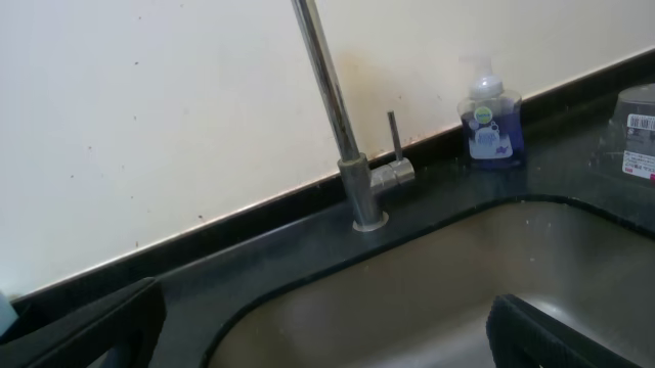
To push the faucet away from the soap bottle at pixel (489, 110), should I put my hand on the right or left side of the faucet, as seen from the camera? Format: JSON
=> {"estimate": "right"}
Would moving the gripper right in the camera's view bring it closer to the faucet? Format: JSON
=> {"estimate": "yes"}
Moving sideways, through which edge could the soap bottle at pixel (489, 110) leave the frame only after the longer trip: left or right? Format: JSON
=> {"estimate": "left"}
